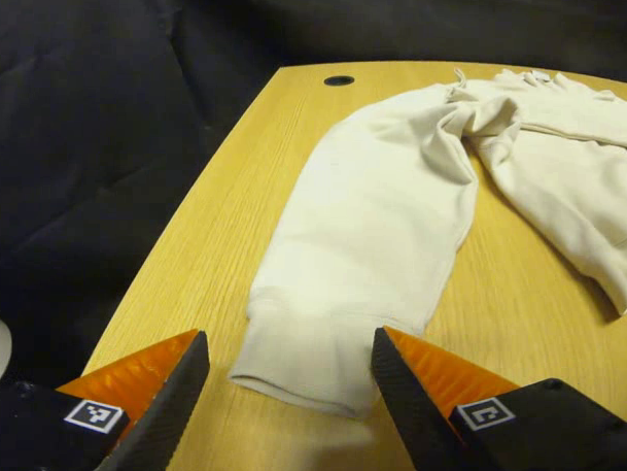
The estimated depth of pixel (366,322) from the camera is 0.176m.
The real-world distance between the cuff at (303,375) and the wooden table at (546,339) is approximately 0.141m.
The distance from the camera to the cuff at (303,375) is 0.155m.
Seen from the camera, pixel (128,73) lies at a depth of 0.506m.
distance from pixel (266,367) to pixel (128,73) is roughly 0.657m
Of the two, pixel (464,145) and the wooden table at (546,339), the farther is pixel (464,145).
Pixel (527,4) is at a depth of 0.408m.
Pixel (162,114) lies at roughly 0.612m from the camera.
